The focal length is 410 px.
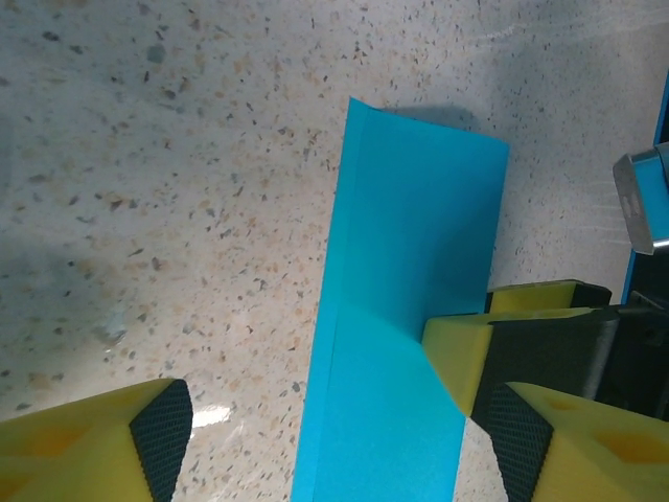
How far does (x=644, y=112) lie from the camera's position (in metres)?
0.482

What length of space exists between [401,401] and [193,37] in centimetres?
15.6

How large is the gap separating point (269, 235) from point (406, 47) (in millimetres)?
100

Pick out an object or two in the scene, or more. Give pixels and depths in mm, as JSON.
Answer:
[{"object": "paper", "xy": [408, 209], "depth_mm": 169}]

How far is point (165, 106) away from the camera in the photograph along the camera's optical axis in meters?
0.106

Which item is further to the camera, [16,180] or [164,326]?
[164,326]

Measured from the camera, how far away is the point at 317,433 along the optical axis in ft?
0.528

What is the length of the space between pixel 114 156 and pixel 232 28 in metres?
0.050

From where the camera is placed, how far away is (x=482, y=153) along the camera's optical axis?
0.186 metres

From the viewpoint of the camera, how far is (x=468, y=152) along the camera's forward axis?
182mm

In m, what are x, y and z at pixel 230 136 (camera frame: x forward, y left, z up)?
(0.120, 0.031, 0.034)

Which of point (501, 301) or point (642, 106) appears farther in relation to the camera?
point (642, 106)

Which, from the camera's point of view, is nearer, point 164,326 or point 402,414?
point 164,326

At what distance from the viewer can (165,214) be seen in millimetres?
111

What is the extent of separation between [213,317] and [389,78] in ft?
0.376

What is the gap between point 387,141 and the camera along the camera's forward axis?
0.537 feet

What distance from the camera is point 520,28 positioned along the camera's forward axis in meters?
0.235

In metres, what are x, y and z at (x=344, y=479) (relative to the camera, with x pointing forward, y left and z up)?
(0.168, -0.004, -0.095)
